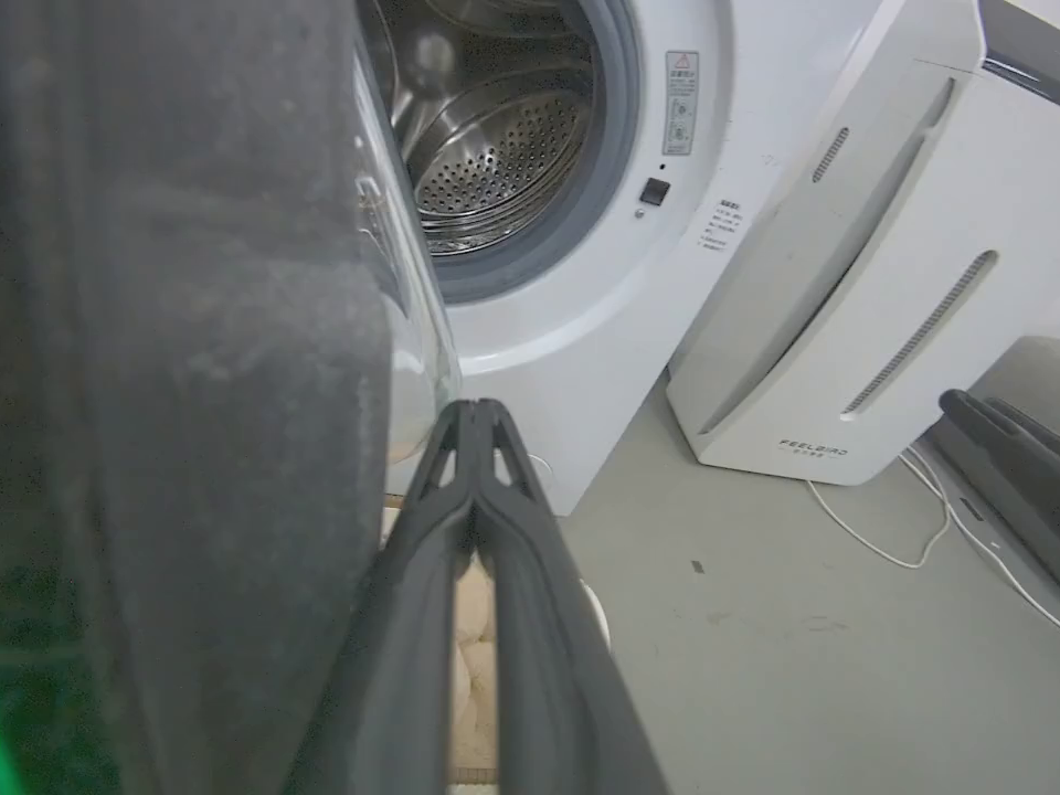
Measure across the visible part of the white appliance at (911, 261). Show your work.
True span ~ 39.6 cm
Edges: (794, 184), (1021, 334)
Span in the image = sqrt((1021 - 794)**2 + (334 - 184)**2) = 272 px
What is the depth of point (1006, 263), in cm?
68.8
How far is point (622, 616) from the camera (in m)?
0.696
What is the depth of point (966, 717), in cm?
72.0
